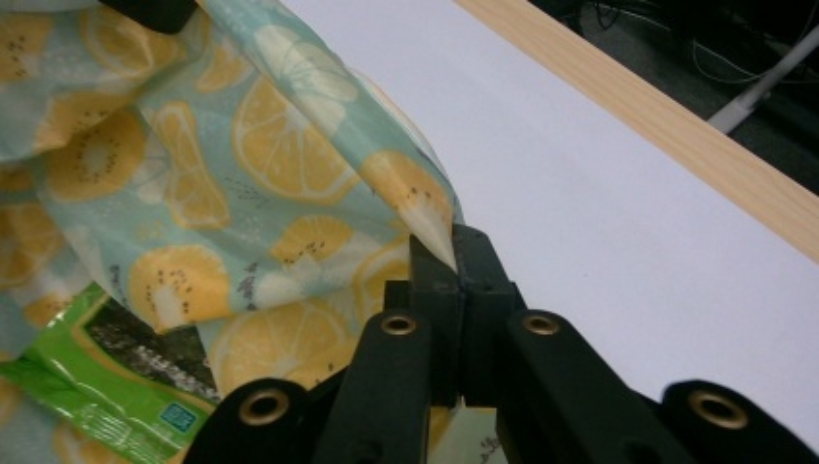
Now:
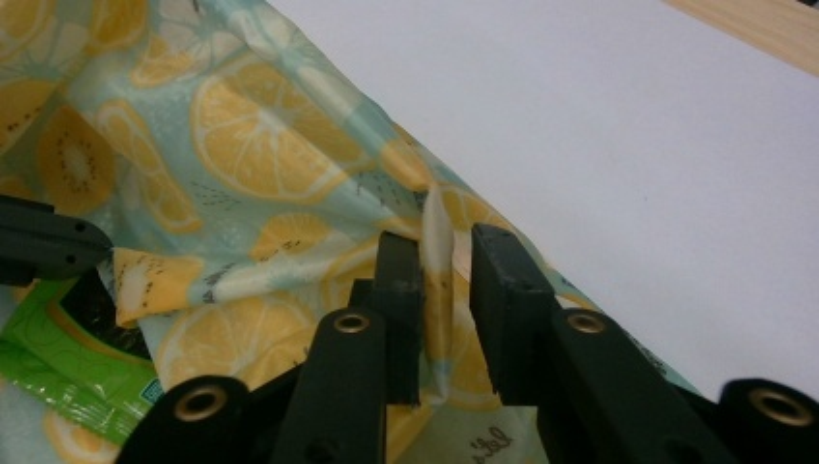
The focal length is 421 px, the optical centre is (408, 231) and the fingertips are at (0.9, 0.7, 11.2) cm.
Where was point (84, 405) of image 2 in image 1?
[102, 422]
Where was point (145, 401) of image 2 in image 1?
[164, 422]
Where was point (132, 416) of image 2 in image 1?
[149, 436]
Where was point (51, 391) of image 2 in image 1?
[71, 408]
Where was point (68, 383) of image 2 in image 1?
[88, 402]
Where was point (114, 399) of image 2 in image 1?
[135, 418]
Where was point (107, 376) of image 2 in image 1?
[128, 396]
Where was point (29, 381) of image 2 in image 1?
[50, 399]
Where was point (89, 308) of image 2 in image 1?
[111, 333]
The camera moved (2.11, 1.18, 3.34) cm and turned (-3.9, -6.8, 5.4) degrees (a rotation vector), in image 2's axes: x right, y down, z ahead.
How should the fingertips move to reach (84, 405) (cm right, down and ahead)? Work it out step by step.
Match in image 1: (102, 422)
Lens distortion: small
With the camera's turn undone = (102, 422) rotated by (3.9, 6.8, -5.4) degrees = (195, 399)
Disparity in x = 195 - 84 = 111 px
Pixels from centre = 195 - 408 = -213 px
Depth = (focal length * move right - pixels from centre * move ahead) / disparity = (421 * 2.11 - (-213) * 3.34) / 111 = (888.31 - (-711.42)) / 111 = 1599.73 / 111 = 14.4 cm
Right of the camera = (x - centre x) * depth / focal length = (84 - 408) * 14.4 / 421 = -11.1 cm
Down from the camera = (y - centre y) * depth / focal length = (405 - 231) * 14.4 / 421 = 6.0 cm
From the fingertips = (right, down, depth) - fingertips = (-11.1, 6.0, 14.4) - (0.9, 0.7, 11.2) = (-12.0, 5.3, 3.2) cm
Between the fingers? no
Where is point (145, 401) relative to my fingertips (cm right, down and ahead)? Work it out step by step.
Match in image 1: (164, 422)
Lens distortion: small
With the camera's turn undone = (164, 422) rotated by (3.9, 6.8, -5.4) degrees = (248, 397)
Disparity in x = 248 - 145 = 103 px
Pixels from centre = 248 - 408 = -160 px
Depth = (focal length * move right - pixels from centre * move ahead) / disparity = (421 * 2.11 - (-160) * 3.34) / 103 = (888.31 - (-534.4)) / 103 = 1422.71 / 103 = 13.8 cm
Right of the camera = (x - centre x) * depth / focal length = (145 - 408) * 13.8 / 421 = -8.6 cm
Down from the camera = (y - centre y) * depth / focal length = (401 - 231) * 13.8 / 421 = 5.6 cm
From the fingertips = (right, down, depth) - fingertips = (-8.6, 5.6, 13.8) - (0.9, 0.7, 11.2) = (-9.5, 4.9, 2.6) cm
Between the fingers? no
